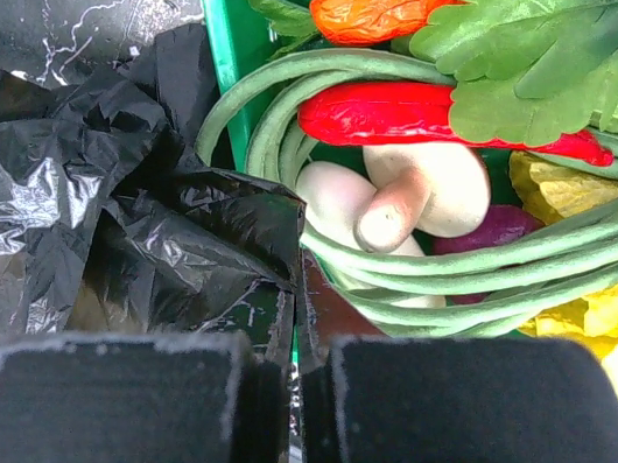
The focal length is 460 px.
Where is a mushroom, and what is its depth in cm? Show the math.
Pixel: (433, 183)
Edges: (373, 198), (490, 192)
Apparent size = √((490 - 373)² + (198 - 192)²) = 117 px
Physical size ≈ 5.9 cm
Depth = focal length × physical size / apparent size = 460 × 5.9 / 117 = 23.2 cm
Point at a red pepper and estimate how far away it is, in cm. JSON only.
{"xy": [358, 113], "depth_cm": 22.4}
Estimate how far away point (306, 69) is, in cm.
21.6
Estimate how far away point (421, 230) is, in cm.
28.4
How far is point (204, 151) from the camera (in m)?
0.227
